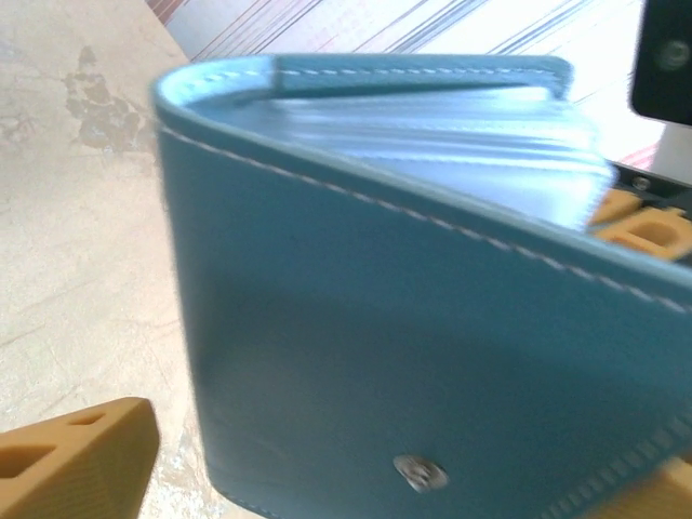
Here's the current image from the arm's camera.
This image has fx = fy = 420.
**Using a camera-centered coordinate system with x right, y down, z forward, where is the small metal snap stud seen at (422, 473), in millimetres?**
(15, 41, 79)

